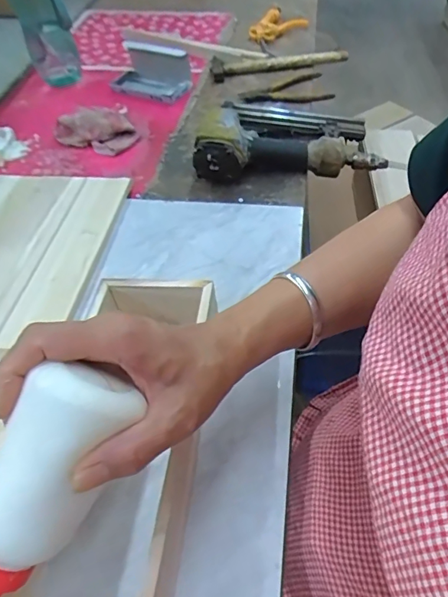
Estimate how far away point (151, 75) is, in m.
0.744
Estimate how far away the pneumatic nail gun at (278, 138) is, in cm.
63.6
